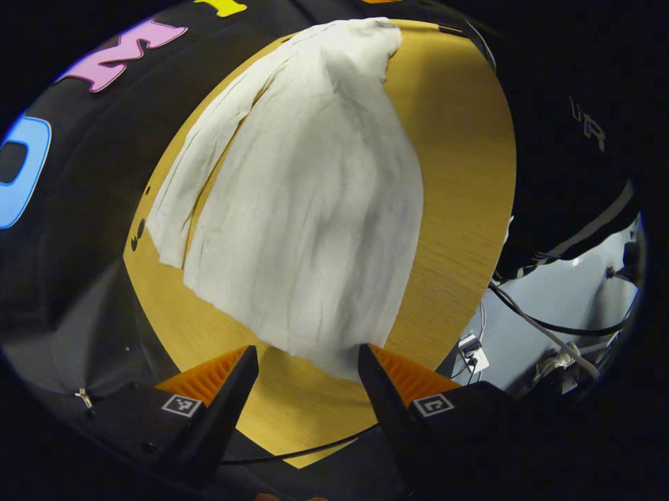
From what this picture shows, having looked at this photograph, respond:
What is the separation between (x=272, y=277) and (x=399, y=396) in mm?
144

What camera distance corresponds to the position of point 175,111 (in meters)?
0.372

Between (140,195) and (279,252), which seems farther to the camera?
(140,195)

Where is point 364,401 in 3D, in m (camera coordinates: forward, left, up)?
(0.137, -0.028, -0.134)

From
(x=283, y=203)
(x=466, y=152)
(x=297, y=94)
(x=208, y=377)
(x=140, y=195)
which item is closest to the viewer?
(x=208, y=377)

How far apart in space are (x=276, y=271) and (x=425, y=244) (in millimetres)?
121

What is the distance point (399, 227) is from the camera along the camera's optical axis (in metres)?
0.151

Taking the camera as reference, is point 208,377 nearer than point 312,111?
Yes

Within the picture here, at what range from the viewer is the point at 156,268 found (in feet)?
0.977

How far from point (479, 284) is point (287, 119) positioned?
0.879ft

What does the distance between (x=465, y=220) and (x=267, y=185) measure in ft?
0.591

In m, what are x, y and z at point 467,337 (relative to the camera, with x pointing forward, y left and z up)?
(0.867, -0.659, -0.465)

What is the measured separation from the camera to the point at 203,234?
236 mm

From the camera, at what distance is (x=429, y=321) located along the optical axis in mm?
134

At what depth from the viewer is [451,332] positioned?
0.414 feet

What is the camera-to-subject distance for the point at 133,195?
40.3 centimetres

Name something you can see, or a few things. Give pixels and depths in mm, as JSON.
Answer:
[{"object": "plug", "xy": [472, 363], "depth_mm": 793}, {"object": "wooden table", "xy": [461, 174], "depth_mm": 140}]

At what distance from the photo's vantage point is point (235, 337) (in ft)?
0.636
